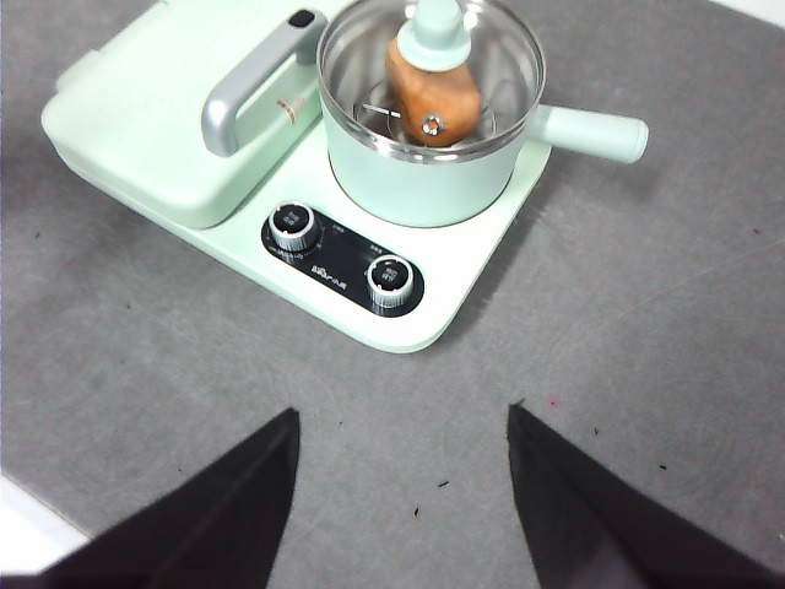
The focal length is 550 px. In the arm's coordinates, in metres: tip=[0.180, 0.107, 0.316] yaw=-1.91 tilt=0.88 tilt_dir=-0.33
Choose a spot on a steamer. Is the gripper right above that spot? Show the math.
Steamer: at (422, 185)
Spot straight below the gripper: (405, 544)
Offset right in the image: about 0.011 m
Offset up in the image: about 0.214 m
Image right, in the arm's axes = (cos(yaw), sin(yaw)) = (cos(-1.91), sin(-1.91)) = (-0.333, -0.943)
Image up, in the arm's axes = (-sin(yaw), cos(yaw)) = (0.943, -0.333)
Move = offset right * image right + offset up * image up = 0.011 * (-0.333, -0.943) + 0.214 * (0.943, -0.333) = (0.198, -0.082) m
New position = tip + move = (0.180, 0.107) + (0.198, -0.082) = (0.378, 0.025) m
Length of the move = sqrt(0.198^2 + (-0.082)^2) = 0.214 m
Lined up (within 0.02 m)? 0.214 >= 0.02, so no
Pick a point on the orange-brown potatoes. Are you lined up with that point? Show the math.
Orange-brown potatoes: at (433, 96)
Spot straight below the gripper: (405, 544)
Offset right in the image: about 0.018 m
Offset up in the image: about 0.269 m
Image right, in the arm's axes = (cos(yaw), sin(yaw)) = (cos(-1.91), sin(-1.91)) = (-0.333, -0.943)
Image up, in the arm's axes = (-sin(yaw), cos(yaw)) = (0.943, -0.333)
Move = offset right * image right + offset up * image up = 0.018 * (-0.333, -0.943) + 0.269 * (0.943, -0.333) = (0.248, -0.107) m
New position = tip + move = (0.180, 0.107) + (0.248, -0.107) = (0.428, 0.000) m
Length of the move = sqrt(0.248^2 + (-0.107)^2) = 0.270 m
Lined up (within 0.02 m)? 0.270 >= 0.02, so no
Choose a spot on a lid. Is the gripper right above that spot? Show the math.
Lid: at (491, 61)
Spot straight below the gripper: (405, 544)
Offset right in the image: about 0.063 m
Offset up in the image: about 0.321 m
Image right, in the arm's axes = (cos(yaw), sin(yaw)) = (cos(-1.91), sin(-1.91)) = (-0.333, -0.943)
Image up, in the arm's axes = (-sin(yaw), cos(yaw)) = (0.943, -0.333)
Move = offset right * image right + offset up * image up = 0.063 * (-0.333, -0.943) + 0.321 * (0.943, -0.333) = (0.282, -0.166) m
New position = tip + move = (0.180, 0.107) + (0.282, -0.166) = (0.462, -0.059) m
Length of the move = sqrt(0.282^2 + (-0.166)^2) = 0.327 m
Lined up (within 0.02 m)? 0.327 >= 0.02, so no
